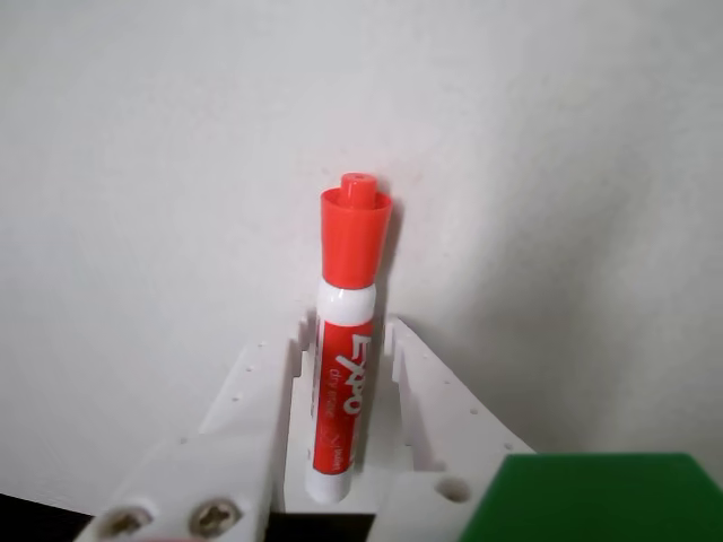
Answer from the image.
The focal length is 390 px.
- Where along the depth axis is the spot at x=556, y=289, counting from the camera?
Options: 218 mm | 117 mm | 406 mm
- 117 mm
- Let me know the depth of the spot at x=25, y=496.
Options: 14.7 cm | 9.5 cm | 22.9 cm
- 22.9 cm
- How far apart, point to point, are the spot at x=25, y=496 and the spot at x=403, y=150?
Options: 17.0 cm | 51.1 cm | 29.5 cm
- 29.5 cm
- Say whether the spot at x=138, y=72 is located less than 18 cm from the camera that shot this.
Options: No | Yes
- Yes
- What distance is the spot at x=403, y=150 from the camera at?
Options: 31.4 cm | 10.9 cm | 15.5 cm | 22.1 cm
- 10.9 cm
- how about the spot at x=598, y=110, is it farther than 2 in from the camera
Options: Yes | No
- Yes
